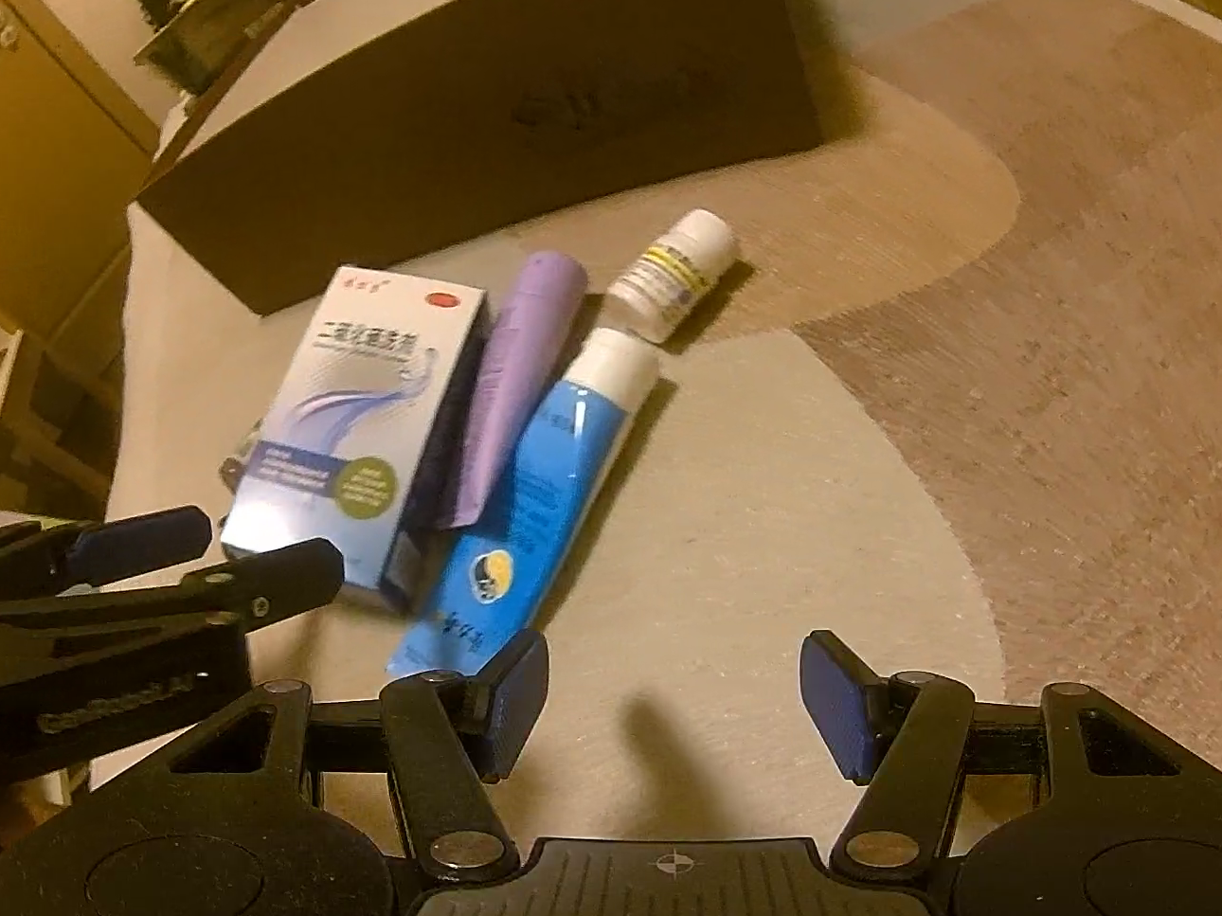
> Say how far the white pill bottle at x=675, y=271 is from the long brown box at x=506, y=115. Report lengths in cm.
About 11.1 cm, straight-line.
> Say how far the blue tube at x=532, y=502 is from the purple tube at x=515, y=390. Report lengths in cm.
About 4.1 cm, straight-line.
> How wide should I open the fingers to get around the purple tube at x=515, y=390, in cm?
2.3 cm, roughly.
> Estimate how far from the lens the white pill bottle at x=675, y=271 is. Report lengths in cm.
Roughly 23.8 cm.
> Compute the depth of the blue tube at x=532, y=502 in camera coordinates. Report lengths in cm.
Estimated at 22.5 cm.
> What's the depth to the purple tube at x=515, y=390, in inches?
9.4 in.
